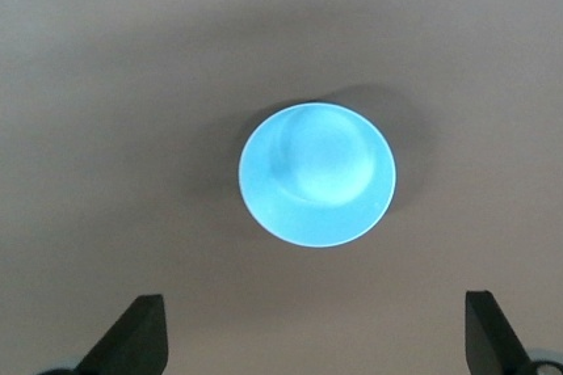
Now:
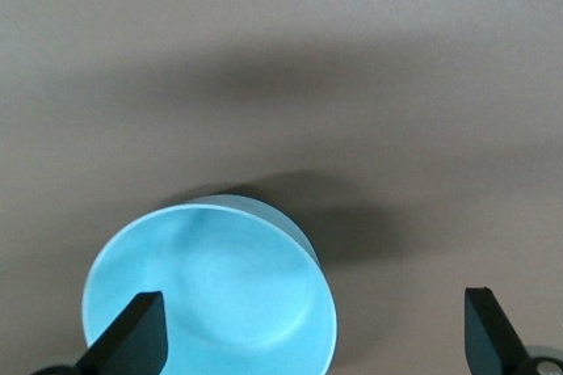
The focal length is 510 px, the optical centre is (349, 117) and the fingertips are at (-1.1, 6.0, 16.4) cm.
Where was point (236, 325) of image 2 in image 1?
[323, 189]
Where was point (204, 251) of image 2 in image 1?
[300, 142]
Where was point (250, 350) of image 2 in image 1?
[332, 204]
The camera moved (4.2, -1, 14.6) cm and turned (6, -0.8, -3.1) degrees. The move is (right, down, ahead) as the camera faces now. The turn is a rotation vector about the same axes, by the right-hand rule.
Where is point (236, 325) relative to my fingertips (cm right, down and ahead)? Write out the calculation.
Match in image 1: (323, 189)
Lens distortion: small
Without the rotation = (323, 189) rotated by (-6, 0.8, 3.1) degrees = (324, 243)
Parallax in x = 324 - 236 = 88 px
Pixels from centre = 324 - 349 = -25 px
Depth = (focal length · move right - pixels from centre · move ahead) / parallax = (510 · 4.2 - (-25) · 14.6) / 88 = (2142 - (-365)) / 88 = 2507 / 88 = 28.5 cm
Right of the camera = (x - centre x) · depth / focal length = (236 - 349) · 28.5 / 510 = -6.3 cm
Down from the camera = (y - centre y) · depth / focal length = (325 - 117) · 28.5 / 510 = 11.6 cm
Offset = (right, down, depth) - fingertips = (-6.3, 11.6, 28.5) - (-1.1, 6.0, 16.4) = (-5.2, 5.6, 12.1) cm
Between the fingers? no
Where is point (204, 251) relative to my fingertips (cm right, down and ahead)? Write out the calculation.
Match in image 1: (300, 142)
Lens distortion: small
Without the rotation = (300, 142) rotated by (-6, 0.8, 3.1) degrees = (304, 193)
Parallax in x = 304 - 204 = 100 px
Pixels from centre = 304 - 349 = -45 px
Depth = (focal length · move right - pixels from centre · move ahead) / parallax = (510 · 4.2 - (-45) · 14.6) / 100 = (2142 - (-657)) / 100 = 2799 / 100 = 28.0 cm
Right of the camera = (x - centre x) · depth / focal length = (204 - 349) · 28.0 / 510 = -8.0 cm
Down from the camera = (y - centre y) · depth / focal length = (251 - 117) · 28.0 / 510 = 7.4 cm
Offset = (right, down, depth) - fingertips = (-8.0, 7.4, 28.0) - (-1.1, 6.0, 16.4) = (-6.9, 1.4, 11.6) cm
Between the fingers? no
